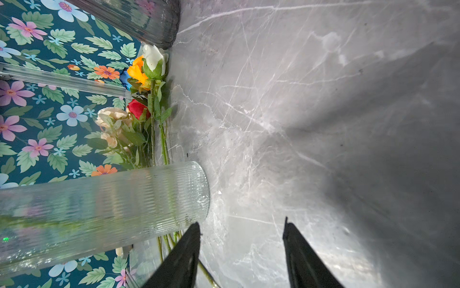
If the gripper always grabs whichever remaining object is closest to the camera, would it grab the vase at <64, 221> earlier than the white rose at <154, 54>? yes
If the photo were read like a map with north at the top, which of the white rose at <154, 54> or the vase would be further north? the white rose
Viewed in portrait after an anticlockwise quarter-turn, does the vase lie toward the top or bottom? bottom
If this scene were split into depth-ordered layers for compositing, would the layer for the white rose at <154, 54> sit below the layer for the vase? yes
